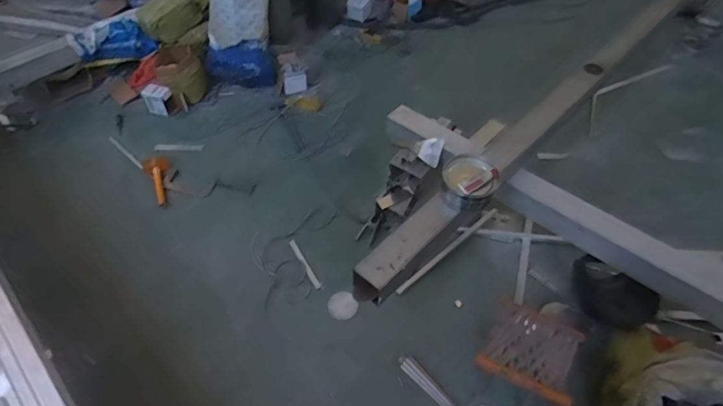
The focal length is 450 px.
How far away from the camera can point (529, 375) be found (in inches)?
52.93

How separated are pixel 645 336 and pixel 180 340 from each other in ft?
6.221

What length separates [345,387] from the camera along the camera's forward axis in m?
1.716

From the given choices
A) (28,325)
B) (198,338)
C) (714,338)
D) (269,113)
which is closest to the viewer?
(28,325)

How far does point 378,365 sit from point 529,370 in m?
0.608

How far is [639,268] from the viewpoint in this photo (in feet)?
4.797

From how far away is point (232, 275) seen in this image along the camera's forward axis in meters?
2.070

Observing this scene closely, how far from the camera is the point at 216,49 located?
2704 millimetres

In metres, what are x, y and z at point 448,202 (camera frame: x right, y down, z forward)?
(0.280, -0.003, 1.448)

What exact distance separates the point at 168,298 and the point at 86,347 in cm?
37.4

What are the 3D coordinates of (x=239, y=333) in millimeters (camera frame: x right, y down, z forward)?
(-551, 586, 2018)

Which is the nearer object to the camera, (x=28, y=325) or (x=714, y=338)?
(x=28, y=325)

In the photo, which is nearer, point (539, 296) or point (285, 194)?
point (539, 296)

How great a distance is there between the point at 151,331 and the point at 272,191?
85.4cm

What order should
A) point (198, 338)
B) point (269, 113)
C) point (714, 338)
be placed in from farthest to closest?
point (269, 113) > point (198, 338) > point (714, 338)

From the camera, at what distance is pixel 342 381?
1.728m

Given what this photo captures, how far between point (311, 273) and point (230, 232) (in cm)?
50.0

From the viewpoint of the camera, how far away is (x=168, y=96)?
268.7 cm

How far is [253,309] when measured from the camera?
2005 millimetres

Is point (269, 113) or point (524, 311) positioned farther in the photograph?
point (269, 113)

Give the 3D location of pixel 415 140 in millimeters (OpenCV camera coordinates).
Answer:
(218, -255, 1823)

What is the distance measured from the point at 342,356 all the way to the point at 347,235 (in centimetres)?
55.1

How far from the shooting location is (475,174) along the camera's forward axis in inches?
55.26
